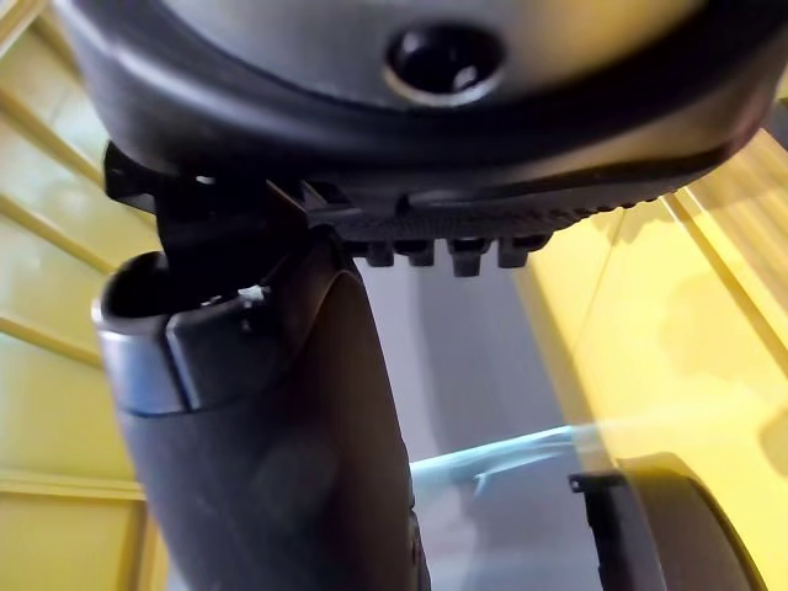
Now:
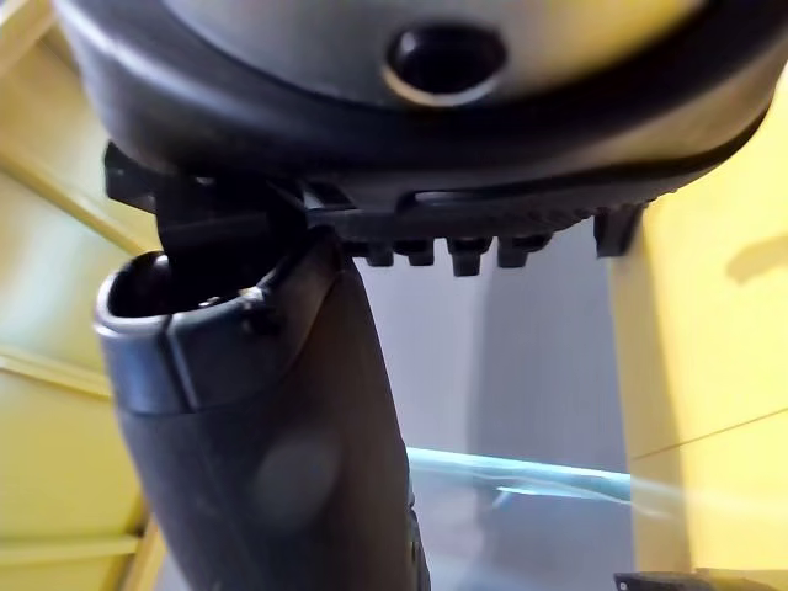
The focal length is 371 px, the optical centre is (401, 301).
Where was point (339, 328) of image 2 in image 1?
on the gripper
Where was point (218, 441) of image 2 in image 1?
on the gripper
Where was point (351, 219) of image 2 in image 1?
on the gripper
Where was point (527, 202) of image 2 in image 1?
on the gripper
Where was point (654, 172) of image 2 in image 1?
on the gripper
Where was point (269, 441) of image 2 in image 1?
on the gripper
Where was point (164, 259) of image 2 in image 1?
on the gripper
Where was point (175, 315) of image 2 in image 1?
on the gripper
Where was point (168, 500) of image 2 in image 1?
on the gripper
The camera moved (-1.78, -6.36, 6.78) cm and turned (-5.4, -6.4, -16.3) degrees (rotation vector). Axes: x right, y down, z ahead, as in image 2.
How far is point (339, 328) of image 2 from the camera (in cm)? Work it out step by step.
Match in image 1: it moves with the camera, so can't triangulate
Depth by eye ~ 7.5 cm
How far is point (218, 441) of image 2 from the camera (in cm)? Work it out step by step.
Match in image 1: it moves with the camera, so can't triangulate
Depth by eye ~ 6.0 cm
